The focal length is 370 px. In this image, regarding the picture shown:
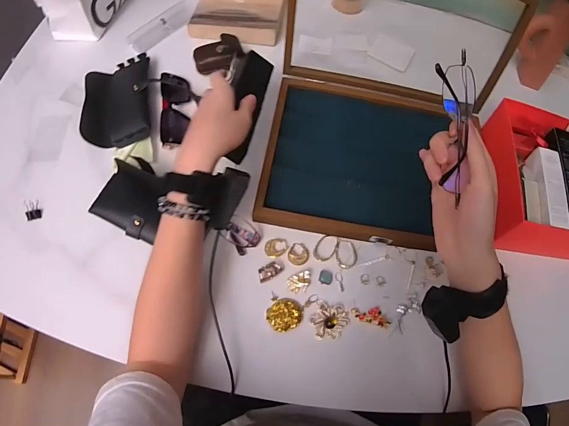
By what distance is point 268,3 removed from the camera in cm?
65.6

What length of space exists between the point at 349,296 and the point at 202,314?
0.642ft

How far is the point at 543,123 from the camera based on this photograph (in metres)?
0.533

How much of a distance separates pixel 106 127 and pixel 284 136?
285 millimetres

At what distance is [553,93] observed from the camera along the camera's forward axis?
0.653 m

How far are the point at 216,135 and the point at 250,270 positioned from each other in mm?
191

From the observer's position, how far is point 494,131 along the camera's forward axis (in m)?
0.537

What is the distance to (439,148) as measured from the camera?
0.320 meters

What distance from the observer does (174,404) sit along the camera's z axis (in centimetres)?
33.2

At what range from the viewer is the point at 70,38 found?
63.7cm

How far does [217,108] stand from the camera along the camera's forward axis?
0.396 meters

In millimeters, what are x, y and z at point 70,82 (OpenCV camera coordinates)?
(-407, -243, 593)

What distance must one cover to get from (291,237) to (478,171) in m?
0.279

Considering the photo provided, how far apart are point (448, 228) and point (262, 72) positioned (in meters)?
0.331

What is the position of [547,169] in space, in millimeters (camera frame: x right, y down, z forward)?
(409, -53, 466)

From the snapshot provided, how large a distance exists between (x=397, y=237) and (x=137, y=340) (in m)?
0.361

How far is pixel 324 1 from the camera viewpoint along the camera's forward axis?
73.7 cm

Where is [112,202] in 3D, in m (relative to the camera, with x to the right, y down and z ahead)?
(-0.242, -0.011, 0.487)
